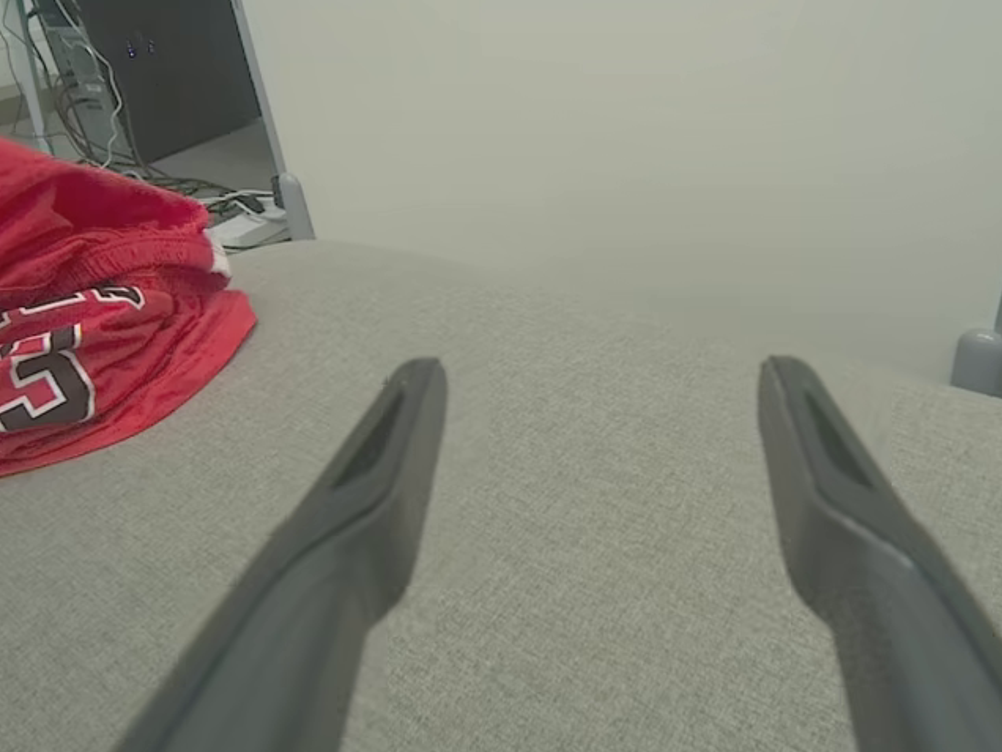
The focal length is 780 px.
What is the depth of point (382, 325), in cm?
48.4
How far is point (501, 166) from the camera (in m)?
0.911
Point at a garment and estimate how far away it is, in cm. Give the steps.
Location: (22, 339)
Endpoints: (10, 473), (75, 164)
Span in pixels = √((75 - 10)² + (473 - 164)²) = 316 px
Actual span ≈ 15.6 cm
Depth = focal length · actual span / span in pixels = 780 · 15.6 / 316 = 38.5 cm
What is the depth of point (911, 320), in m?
0.704
